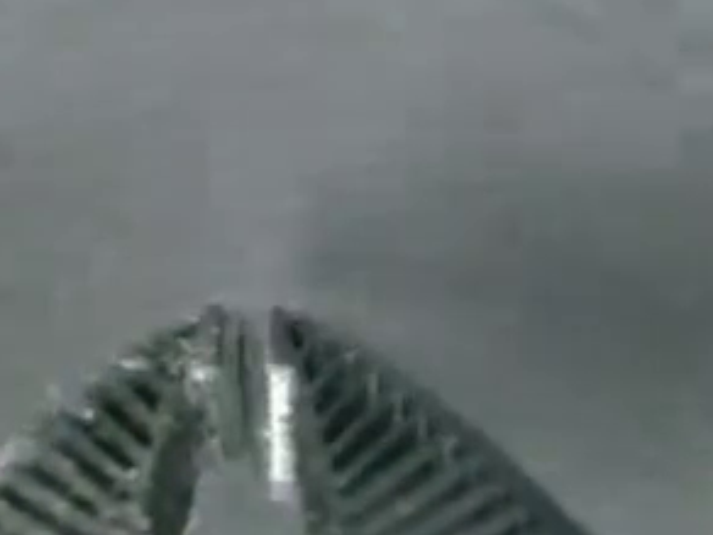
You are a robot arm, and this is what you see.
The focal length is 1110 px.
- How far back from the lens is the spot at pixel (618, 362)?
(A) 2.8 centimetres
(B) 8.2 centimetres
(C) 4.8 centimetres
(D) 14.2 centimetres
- D
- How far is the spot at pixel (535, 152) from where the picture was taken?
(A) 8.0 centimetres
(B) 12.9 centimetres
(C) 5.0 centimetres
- B
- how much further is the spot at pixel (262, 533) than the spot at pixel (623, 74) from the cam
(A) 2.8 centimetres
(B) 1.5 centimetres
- A
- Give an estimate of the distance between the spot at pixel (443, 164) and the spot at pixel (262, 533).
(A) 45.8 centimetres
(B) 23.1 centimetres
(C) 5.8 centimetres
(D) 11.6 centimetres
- C
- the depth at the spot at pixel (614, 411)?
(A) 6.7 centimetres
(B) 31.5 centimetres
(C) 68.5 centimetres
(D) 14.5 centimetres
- D
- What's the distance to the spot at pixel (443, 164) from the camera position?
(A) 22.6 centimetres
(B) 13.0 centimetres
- B
